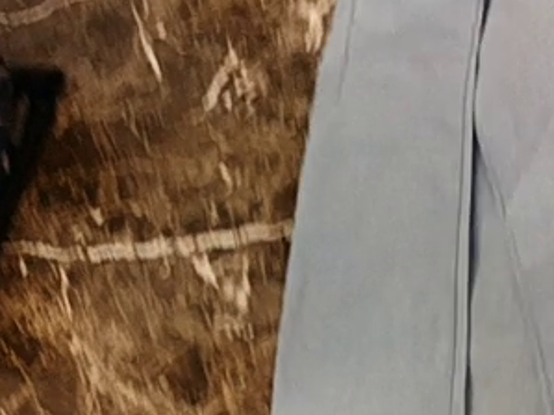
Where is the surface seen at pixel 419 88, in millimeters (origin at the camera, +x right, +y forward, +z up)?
(70, 304, 59)

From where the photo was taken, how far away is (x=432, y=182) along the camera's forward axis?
0.931 feet

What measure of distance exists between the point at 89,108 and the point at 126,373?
0.196 m

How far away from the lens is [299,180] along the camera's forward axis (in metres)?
0.331

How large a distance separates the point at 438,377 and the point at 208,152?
187 mm

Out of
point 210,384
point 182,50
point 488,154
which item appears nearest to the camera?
point 488,154

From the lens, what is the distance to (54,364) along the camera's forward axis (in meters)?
0.362

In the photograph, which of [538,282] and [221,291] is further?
[221,291]

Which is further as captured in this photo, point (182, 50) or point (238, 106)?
point (182, 50)

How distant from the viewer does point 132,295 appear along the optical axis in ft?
1.157

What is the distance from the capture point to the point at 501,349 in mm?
243

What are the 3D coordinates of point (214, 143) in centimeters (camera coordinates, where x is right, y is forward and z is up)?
(-3.7, 36.6, 3.7)

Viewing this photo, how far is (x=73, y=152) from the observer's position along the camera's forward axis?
42.6cm

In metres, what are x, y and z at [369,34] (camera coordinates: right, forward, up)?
(0.049, 0.330, 0.093)

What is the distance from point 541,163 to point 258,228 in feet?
0.478

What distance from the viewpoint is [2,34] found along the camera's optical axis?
1.807ft

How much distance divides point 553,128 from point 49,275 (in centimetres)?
31.0

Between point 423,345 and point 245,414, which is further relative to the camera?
point 245,414

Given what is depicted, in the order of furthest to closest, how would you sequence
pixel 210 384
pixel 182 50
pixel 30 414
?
pixel 182 50
pixel 30 414
pixel 210 384

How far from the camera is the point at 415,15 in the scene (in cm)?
32.2

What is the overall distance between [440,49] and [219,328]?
7.10 inches

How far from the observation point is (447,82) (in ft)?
0.980

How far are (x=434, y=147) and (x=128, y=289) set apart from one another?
0.187 meters
